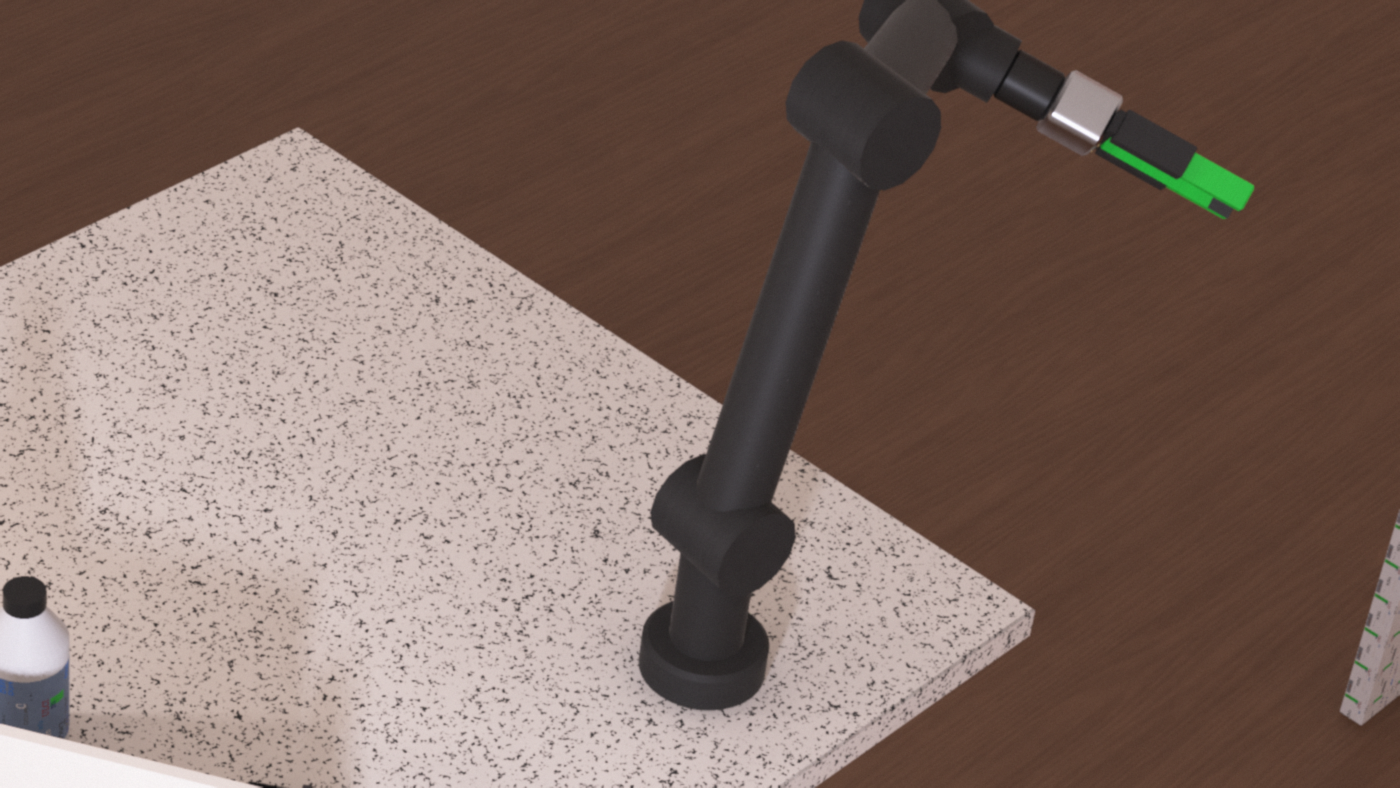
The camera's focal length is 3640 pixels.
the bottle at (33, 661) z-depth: 2.50 meters
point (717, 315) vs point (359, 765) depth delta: 2.02 meters
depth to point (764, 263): 4.72 meters
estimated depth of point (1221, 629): 4.25 meters
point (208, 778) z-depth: 2.41 meters
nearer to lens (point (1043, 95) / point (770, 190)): Point (1043, 95)
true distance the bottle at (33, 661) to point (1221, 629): 2.05 meters
